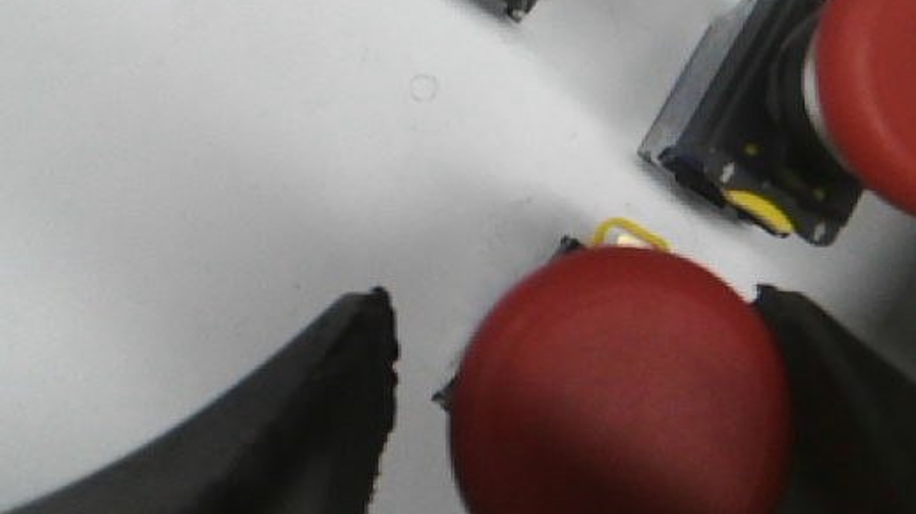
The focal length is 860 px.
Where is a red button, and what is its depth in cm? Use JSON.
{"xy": [623, 401], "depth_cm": 9.0}
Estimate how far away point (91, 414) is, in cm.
15.1
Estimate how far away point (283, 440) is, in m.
0.082
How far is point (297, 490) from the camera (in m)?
0.086
